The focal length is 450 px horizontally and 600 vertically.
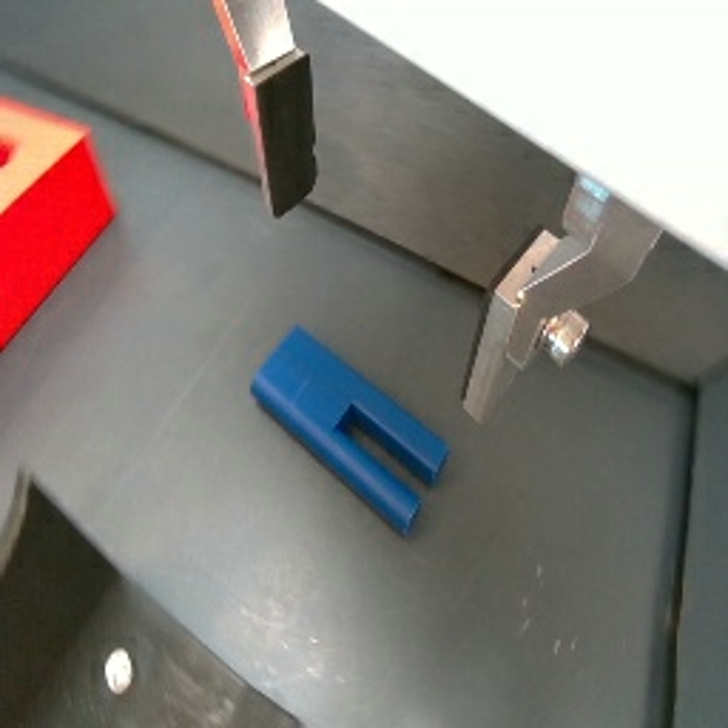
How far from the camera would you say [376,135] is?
29.2 cm

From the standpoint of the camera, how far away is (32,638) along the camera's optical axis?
162mm

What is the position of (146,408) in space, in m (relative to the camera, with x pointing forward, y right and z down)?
(0.246, -0.116, 0.018)

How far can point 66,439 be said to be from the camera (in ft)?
0.78

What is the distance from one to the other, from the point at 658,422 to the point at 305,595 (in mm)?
197

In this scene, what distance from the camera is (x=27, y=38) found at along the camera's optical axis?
416 millimetres

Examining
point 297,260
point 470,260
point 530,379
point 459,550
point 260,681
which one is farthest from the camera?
point 297,260

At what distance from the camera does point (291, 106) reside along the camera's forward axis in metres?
0.13

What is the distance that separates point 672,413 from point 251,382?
0.749 ft

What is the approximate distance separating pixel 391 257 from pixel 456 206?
0.05 metres

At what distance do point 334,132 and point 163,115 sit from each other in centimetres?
15.9

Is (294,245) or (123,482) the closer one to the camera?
(123,482)

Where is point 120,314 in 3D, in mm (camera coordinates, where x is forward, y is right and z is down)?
(279, -148, -24)

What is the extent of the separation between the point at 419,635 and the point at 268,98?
0.17 meters

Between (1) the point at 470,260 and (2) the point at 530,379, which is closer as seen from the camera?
(2) the point at 530,379

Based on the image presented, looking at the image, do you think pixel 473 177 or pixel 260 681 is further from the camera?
pixel 473 177

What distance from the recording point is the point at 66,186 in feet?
0.93

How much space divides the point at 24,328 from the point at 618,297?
0.35 m

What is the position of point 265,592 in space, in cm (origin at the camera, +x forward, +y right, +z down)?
(19.8, -4.0, 7.7)

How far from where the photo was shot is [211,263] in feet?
0.98

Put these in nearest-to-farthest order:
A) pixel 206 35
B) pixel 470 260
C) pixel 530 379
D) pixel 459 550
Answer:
1. pixel 459 550
2. pixel 530 379
3. pixel 470 260
4. pixel 206 35

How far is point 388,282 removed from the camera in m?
0.29

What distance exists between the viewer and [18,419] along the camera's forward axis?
0.797 ft
